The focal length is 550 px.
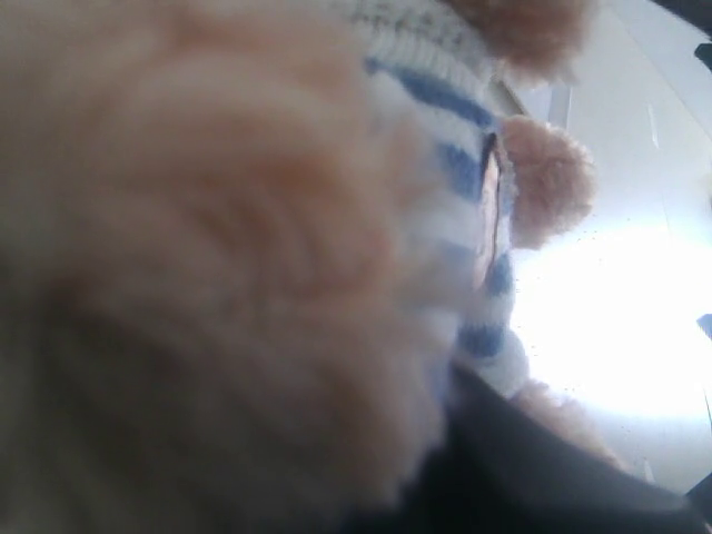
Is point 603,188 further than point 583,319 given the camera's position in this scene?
Yes

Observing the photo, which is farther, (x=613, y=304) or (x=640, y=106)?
(x=640, y=106)

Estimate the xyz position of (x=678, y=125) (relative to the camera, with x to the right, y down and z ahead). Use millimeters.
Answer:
(672, -243, 1147)

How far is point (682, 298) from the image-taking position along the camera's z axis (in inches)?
32.71

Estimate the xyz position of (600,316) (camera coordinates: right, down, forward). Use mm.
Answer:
(254, 76, 569)

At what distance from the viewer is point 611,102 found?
2.622ft

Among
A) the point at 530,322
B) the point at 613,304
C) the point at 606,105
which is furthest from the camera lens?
the point at 606,105

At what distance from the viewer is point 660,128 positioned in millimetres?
1017

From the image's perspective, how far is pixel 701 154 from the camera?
128.7cm

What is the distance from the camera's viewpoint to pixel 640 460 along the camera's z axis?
55.4 cm

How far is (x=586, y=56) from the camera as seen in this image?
29.97 inches

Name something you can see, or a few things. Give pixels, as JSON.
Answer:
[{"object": "teddy bear", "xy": [200, 289]}]

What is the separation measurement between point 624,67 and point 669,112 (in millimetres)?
262

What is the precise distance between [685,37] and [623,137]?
427 millimetres

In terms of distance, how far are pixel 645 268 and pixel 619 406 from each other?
25.1 cm

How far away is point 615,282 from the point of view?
0.628 m

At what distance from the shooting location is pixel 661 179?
92.5 cm

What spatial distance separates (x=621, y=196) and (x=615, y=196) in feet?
0.092
